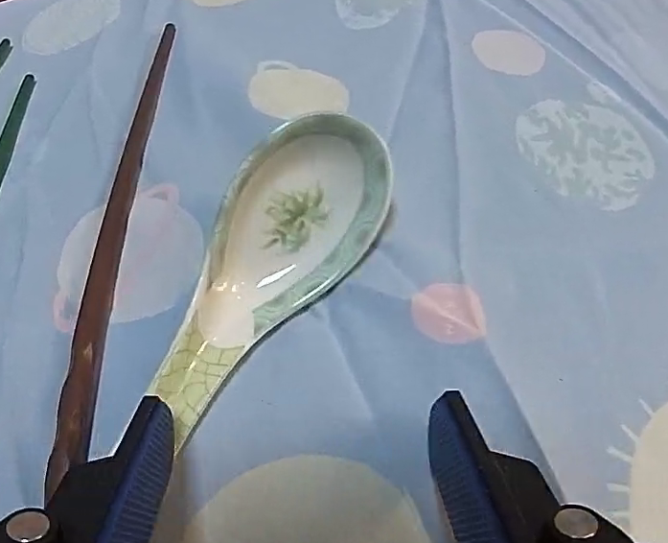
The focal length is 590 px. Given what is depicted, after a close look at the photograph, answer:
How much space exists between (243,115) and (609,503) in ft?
0.518

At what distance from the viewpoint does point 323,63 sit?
20.8cm

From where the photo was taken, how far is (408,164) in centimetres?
17.9

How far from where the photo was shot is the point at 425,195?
172 millimetres

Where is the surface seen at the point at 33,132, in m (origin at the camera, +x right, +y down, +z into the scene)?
(-0.105, -0.049, 0.185)

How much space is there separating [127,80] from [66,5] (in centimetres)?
8.3

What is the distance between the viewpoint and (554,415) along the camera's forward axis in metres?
0.133

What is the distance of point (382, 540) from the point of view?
11.7 centimetres

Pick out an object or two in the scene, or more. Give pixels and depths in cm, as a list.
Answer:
- white spoon (291, 234): 15.1 cm

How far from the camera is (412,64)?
8.24 inches

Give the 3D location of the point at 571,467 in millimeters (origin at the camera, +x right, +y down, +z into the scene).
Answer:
(56, 46, 126)

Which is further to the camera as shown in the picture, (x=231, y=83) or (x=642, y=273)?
(x=231, y=83)

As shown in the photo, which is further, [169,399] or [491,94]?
[491,94]

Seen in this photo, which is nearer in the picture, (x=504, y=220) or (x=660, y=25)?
(x=504, y=220)

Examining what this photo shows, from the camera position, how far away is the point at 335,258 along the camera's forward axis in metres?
0.151

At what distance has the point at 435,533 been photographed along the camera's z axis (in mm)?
118

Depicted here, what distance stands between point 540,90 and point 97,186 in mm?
158
